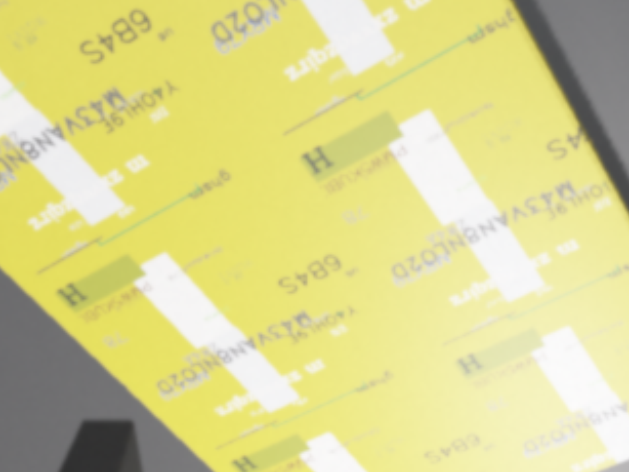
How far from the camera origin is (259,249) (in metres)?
0.263

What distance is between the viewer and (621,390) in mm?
289

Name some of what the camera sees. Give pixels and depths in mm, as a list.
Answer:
- book [302,177]: 249 mm

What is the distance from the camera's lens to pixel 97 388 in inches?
12.50

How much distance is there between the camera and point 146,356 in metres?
0.287

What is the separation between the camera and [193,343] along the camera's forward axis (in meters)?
0.284

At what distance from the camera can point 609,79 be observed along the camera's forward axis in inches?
9.71
